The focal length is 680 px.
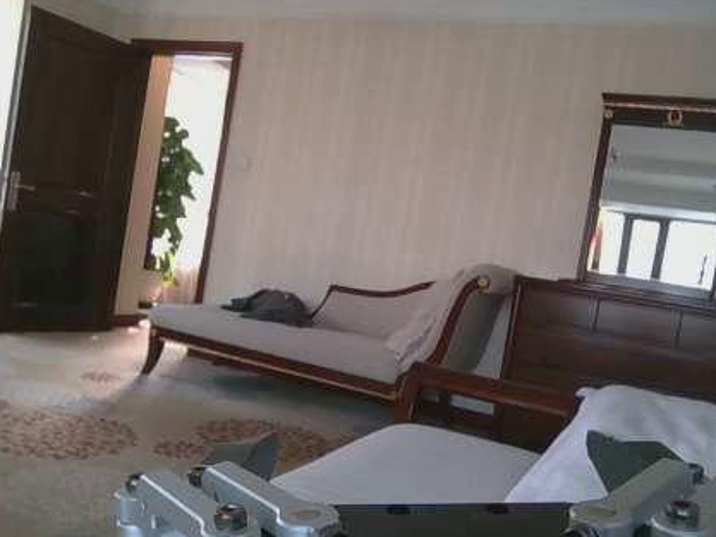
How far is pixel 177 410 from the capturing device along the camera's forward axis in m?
3.134

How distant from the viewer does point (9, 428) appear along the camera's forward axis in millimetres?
2569

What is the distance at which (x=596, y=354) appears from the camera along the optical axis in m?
3.056

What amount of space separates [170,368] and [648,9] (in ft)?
10.861

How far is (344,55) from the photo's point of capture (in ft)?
13.846

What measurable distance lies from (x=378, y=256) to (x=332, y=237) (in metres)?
0.331

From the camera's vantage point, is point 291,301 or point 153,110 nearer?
point 291,301

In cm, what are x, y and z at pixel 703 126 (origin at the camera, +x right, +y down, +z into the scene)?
(172.7, -71.4, 330.6)

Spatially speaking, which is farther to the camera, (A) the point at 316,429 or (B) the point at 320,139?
(B) the point at 320,139

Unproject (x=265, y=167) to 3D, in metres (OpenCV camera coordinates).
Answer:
(-0.586, -0.645, 4.405)

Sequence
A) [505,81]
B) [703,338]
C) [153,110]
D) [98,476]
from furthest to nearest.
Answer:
1. [153,110]
2. [505,81]
3. [703,338]
4. [98,476]

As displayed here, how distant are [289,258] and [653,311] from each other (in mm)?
2212

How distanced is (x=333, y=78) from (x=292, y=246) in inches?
42.17

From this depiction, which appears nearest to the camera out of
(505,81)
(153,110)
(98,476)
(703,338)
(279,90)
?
(98,476)

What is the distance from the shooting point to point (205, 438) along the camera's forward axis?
109.31 inches

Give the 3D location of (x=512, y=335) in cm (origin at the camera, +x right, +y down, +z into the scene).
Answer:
(74.7, 32.4, 322.5)

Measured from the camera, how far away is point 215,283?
14.782 feet

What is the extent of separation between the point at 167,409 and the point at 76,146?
2294 millimetres

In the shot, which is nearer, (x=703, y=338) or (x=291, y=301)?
(x=703, y=338)

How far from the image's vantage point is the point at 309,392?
154.88 inches

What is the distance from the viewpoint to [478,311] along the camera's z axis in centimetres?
320.9

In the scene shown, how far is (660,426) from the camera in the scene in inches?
47.86

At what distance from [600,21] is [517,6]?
466 mm
